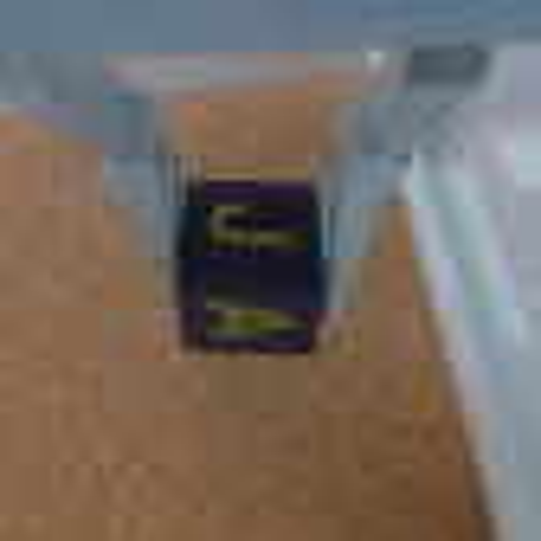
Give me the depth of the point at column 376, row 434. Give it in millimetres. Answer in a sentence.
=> I'd estimate 385 millimetres.
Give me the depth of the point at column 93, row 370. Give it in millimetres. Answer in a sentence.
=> I'd estimate 412 millimetres.
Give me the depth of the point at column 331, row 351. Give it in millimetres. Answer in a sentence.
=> I'd estimate 416 millimetres.
